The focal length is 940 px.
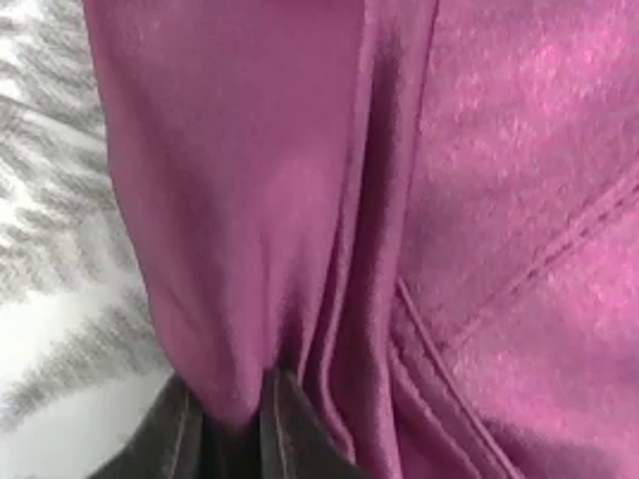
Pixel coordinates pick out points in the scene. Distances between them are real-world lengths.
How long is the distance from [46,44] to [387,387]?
0.249ft

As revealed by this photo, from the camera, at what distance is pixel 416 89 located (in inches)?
5.63

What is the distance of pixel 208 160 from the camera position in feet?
0.44

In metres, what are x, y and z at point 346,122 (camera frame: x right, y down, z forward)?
(0.004, -0.017, 0.142)

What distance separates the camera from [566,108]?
14.9cm

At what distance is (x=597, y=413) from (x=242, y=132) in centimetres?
7.5

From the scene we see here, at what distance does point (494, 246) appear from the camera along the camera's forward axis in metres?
0.15

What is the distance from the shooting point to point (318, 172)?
0.14 meters

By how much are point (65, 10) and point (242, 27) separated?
0.03 meters

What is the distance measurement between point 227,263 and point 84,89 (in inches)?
1.48

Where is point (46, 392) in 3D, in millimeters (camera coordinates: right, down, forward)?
(-46, 25, 152)

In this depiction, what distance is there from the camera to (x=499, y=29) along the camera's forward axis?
14.5 cm

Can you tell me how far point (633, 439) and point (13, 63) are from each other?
118 millimetres

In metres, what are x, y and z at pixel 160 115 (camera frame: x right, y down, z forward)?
(-0.023, -0.017, 0.132)

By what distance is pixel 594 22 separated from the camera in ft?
0.48

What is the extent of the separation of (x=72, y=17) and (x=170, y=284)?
0.146 feet

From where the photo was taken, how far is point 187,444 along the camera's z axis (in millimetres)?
109

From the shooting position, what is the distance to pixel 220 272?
0.13m
